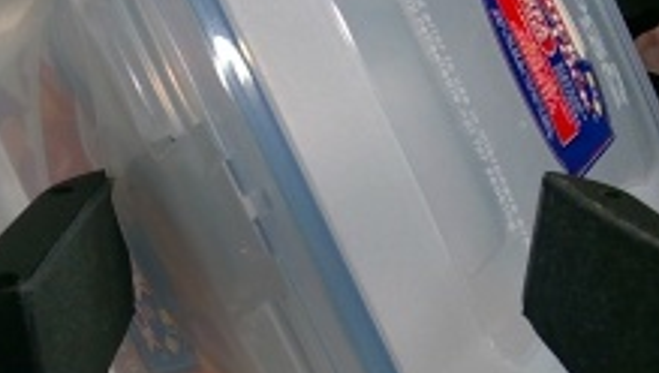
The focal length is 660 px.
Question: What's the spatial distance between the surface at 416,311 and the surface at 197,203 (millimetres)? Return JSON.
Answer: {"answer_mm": 29}

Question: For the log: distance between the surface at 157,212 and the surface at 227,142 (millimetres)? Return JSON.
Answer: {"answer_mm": 17}

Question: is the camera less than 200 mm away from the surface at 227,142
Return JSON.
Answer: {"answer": true}

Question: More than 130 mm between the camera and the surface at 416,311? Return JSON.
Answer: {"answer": false}

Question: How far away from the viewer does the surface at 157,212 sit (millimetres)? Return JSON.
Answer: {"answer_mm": 81}

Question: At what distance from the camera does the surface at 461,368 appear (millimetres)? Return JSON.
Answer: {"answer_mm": 83}

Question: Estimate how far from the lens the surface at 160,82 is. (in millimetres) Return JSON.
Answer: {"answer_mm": 73}

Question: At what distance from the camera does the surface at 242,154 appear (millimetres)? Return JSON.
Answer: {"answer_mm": 71}

